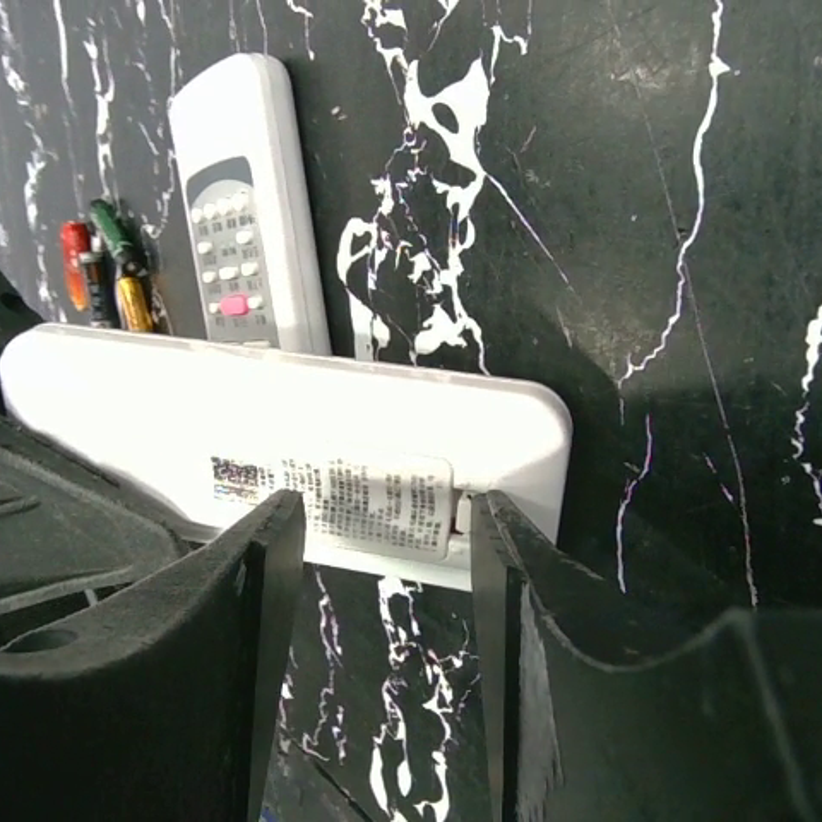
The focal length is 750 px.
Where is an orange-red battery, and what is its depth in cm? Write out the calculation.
Location: (74, 230)
Edge pixels: (75, 221), (75, 305)
Span in pixels = 305 − 221 = 84 px
Real span ≈ 4.2 cm
Distance from the camera = focal length × real span ÷ span in pixels = 750 × 4.2 ÷ 84 = 37.5 cm
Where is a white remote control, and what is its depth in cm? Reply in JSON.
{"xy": [230, 112], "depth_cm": 20.7}
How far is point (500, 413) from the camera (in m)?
0.143
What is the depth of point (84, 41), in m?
0.317
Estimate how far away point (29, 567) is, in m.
0.174
